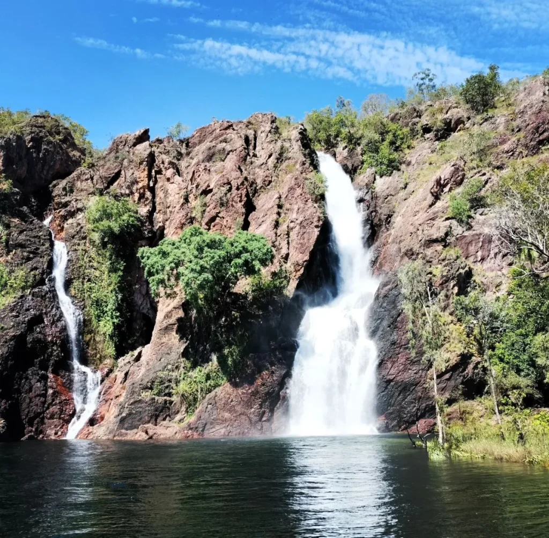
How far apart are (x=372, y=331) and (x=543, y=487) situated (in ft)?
84.8

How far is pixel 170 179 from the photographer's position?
61.1 meters

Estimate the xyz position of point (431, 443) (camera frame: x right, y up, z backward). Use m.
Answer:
(7.52, -8.32, -24.47)

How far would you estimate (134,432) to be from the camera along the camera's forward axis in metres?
40.8

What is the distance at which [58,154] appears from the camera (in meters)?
62.6

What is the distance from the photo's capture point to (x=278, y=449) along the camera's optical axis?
28.6m

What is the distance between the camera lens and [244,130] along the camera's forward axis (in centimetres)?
6538

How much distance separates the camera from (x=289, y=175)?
184 ft

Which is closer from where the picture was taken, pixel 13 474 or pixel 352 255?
pixel 13 474

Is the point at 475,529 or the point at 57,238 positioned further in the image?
the point at 57,238

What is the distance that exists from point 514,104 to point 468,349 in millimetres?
37845

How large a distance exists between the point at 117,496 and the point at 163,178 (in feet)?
161

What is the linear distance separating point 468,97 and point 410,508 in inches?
2412

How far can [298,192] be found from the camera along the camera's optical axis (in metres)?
53.9

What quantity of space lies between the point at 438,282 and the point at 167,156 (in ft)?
128

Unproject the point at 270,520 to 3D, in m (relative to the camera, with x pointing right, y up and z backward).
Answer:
(-0.11, -6.66, -13.59)

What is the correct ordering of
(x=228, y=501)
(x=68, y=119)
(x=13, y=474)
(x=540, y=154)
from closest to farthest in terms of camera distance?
(x=228, y=501) → (x=13, y=474) → (x=540, y=154) → (x=68, y=119)

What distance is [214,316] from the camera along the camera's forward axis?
154 feet

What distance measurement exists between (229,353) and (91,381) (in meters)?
14.3

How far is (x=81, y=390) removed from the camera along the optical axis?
154ft

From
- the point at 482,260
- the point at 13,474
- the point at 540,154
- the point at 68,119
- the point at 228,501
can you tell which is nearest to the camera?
the point at 228,501

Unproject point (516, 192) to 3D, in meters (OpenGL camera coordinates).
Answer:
(13.84, 4.35, -29.28)
